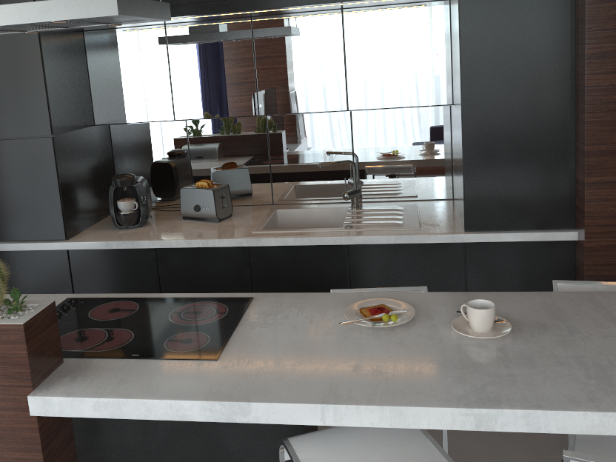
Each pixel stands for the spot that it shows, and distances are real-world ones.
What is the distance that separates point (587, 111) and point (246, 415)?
1950 mm

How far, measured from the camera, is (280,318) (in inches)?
90.3

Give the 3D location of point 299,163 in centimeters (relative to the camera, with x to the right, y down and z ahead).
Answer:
(-5, -40, 385)

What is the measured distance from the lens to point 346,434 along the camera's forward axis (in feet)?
5.98

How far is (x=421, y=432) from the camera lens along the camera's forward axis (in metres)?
1.82

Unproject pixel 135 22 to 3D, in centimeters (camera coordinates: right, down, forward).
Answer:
(-60, -72, 218)

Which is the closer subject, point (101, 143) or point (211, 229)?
point (211, 229)

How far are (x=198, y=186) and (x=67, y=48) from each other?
1.04 metres

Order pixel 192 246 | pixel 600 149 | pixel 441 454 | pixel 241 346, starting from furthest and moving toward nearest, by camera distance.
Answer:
pixel 192 246 > pixel 600 149 > pixel 241 346 > pixel 441 454

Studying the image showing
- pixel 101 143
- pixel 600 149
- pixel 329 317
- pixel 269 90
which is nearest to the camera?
pixel 329 317

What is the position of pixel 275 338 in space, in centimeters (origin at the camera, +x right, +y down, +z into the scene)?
(-11, 34, 214)

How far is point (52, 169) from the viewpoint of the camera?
3354 millimetres

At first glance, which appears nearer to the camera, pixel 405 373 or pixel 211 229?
pixel 405 373

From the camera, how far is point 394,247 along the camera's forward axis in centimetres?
321

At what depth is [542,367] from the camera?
6.12 ft

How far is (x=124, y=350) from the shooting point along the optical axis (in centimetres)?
211

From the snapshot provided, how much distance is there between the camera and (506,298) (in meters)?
2.35

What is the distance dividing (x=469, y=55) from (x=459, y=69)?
87 millimetres

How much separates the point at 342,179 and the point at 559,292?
170 centimetres

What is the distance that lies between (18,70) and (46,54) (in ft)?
0.54

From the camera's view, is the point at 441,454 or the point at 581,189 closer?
the point at 441,454

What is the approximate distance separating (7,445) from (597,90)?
2.56m

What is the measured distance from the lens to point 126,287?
3479mm
